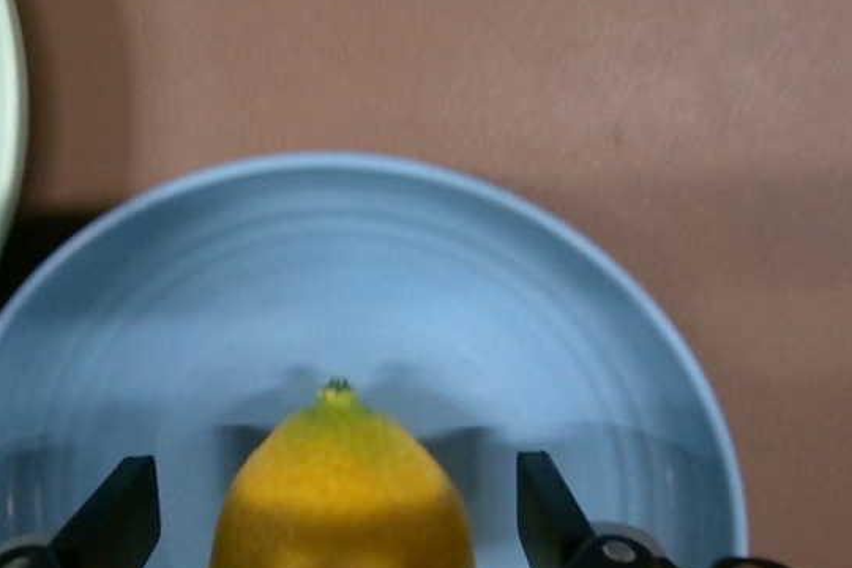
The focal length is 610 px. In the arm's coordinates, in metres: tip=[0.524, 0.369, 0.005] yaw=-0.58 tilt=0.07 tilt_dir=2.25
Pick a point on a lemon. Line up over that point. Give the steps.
Lemon: at (341, 505)
Going straight down, the gripper lands at: (338, 461)
Error right in the picture ≈ 0.007 m
Error up in the picture ≈ 0.012 m, after correcting for the viewing angle (in raw pixels, the point is below the landing spot)
Picture right, in the arm's axes = (cos(yaw), sin(yaw)) = (cos(-0.58), sin(-0.58)) = (0.836, -0.548)
Picture up, in the arm's axes = (-sin(yaw), cos(yaw)) = (0.548, 0.836)
Move = error right × picture right + error up × picture up = 0.007 × (0.836, -0.548) + 0.012 × (0.548, 0.836) = (0.012, 0.006) m
Goal = tip + move = (0.524, 0.369) + (0.012, 0.006) = (0.536, 0.375) m
Length of the move = √(0.012² + 0.006²) = 0.013 m
Already lined up (within 0.02 m)? 0.013 < 0.02, so yes
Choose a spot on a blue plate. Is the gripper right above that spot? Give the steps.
Blue plate: at (344, 267)
Going straight down, the gripper lands at: (338, 461)
Error right in the picture ≈ 0.003 m
Error up in the picture ≈ 0.054 m
Picture right, in the arm's axes = (cos(yaw), sin(yaw)) = (cos(-0.58), sin(-0.58)) = (0.836, -0.548)
Picture up, in the arm's axes = (-sin(yaw), cos(yaw)) = (0.548, 0.836)
Move = error right × picture right + error up × picture up = 0.003 × (0.836, -0.548) + 0.054 × (0.548, 0.836) = (0.032, 0.043) m
Goal = tip + move = (0.524, 0.369) + (0.032, 0.043) = (0.556, 0.412) m
Length of the move = √(0.032² + 0.043²) = 0.054 m
Lined up (within 0.02 m)? 0.054 ≥ 0.02, so no
